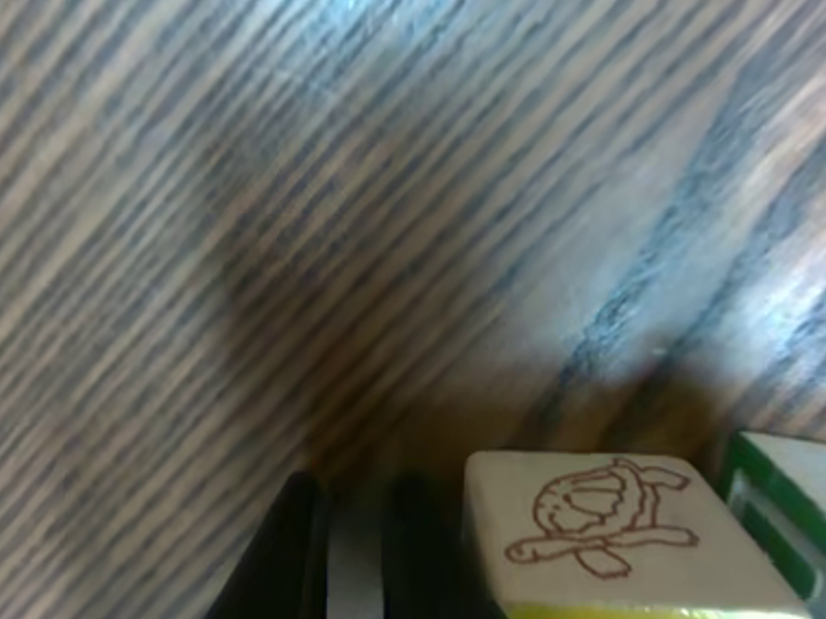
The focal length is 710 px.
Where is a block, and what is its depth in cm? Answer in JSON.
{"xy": [624, 565], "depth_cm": 7.3}
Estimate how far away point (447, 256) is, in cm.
9.0
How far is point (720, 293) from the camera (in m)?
0.088
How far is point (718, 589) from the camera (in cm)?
7.0
